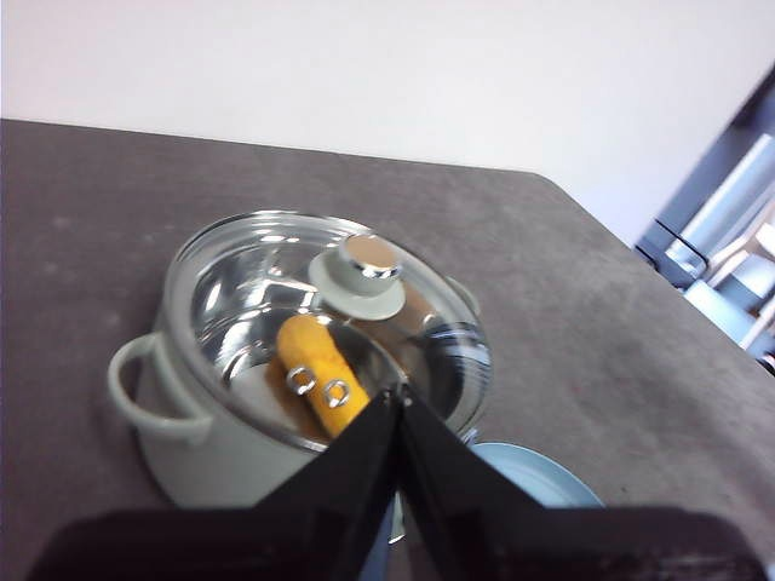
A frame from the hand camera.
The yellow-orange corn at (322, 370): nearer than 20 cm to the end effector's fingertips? no
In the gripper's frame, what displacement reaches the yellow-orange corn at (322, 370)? left by 5.7 cm, down by 13.4 cm, forward by 26.0 cm
